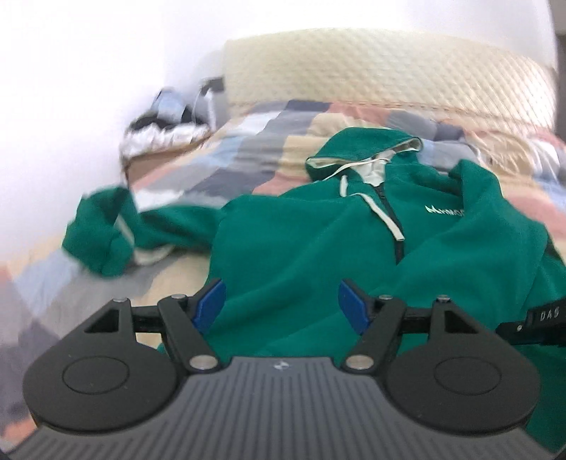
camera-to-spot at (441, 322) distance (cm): 7.5
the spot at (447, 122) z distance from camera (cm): 91.1
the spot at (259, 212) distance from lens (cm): 40.4
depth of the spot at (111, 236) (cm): 33.6
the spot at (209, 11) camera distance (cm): 105.2
